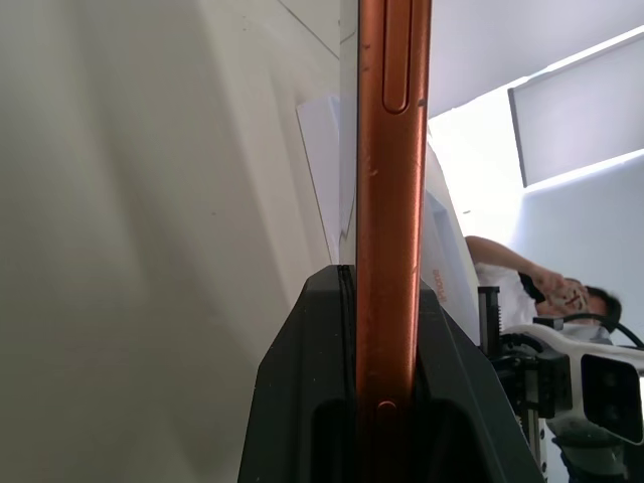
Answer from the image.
Between pixel 114,139 and pixel 411,282, the nearer to the camera turns out to be pixel 411,282.
The Euclidean distance from pixel 418,165 to pixel 42,276 measures 3 in.
The 3D distance between pixel 114,139 and pixel 387,290 comes to 3 in.
Comparing pixel 387,290 with pixel 587,377, the nearer to the camera is pixel 387,290.
Measured from the camera, the closer of pixel 296,227 and pixel 418,165 is pixel 418,165.
In this image, the depth of pixel 42,276 is roughly 3 in.
